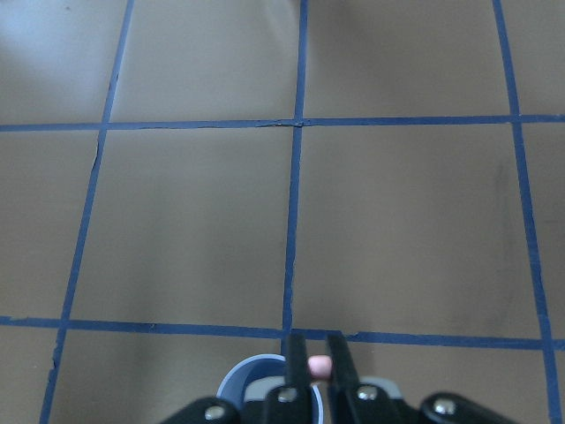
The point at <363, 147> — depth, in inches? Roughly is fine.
18

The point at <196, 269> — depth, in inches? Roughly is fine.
17

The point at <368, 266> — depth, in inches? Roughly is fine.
16

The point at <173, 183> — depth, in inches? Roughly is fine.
19

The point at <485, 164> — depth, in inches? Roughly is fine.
17

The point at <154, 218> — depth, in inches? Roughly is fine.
18

